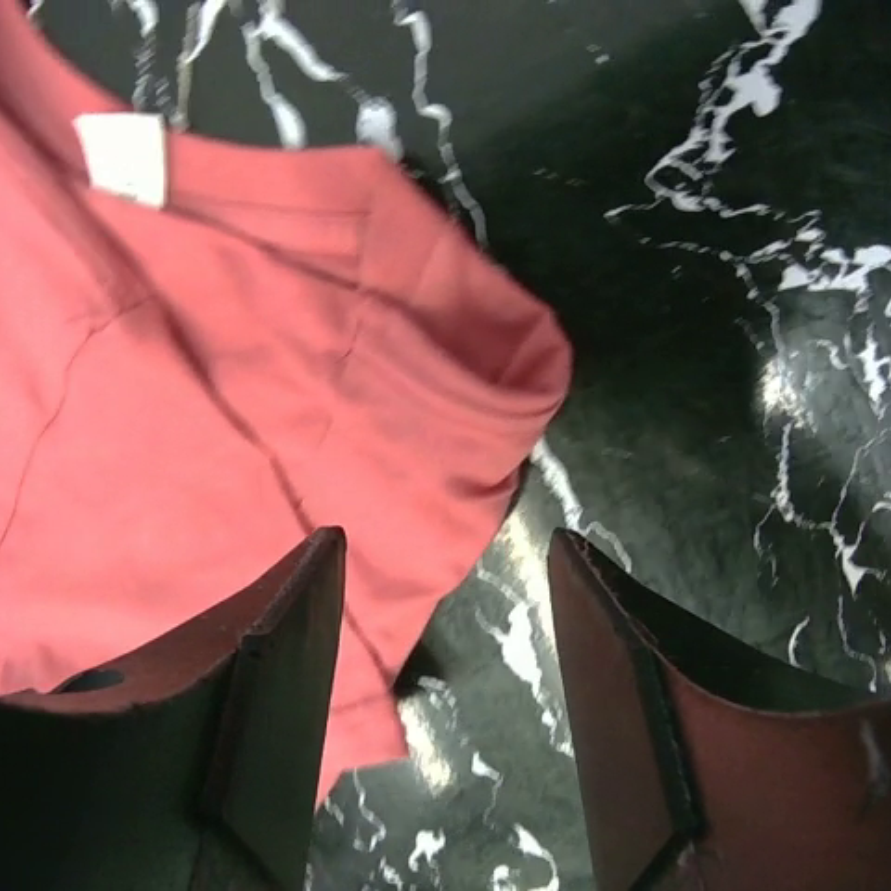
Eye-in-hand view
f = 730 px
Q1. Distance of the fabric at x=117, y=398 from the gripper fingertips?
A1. 16.1 cm

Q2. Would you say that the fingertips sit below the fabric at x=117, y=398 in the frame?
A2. yes

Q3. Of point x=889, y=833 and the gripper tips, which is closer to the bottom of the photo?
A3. point x=889, y=833

